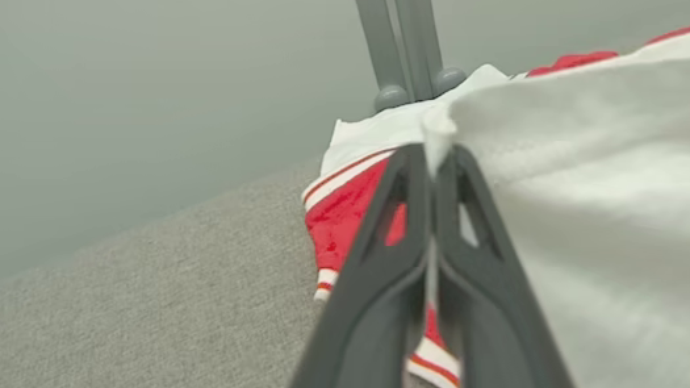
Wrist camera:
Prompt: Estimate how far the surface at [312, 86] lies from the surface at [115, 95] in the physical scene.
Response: 7.6 in.

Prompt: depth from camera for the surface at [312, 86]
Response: 27.1 in.

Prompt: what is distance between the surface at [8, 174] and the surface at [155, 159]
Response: 5.3 in.

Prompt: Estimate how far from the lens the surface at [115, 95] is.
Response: 25.0 in.

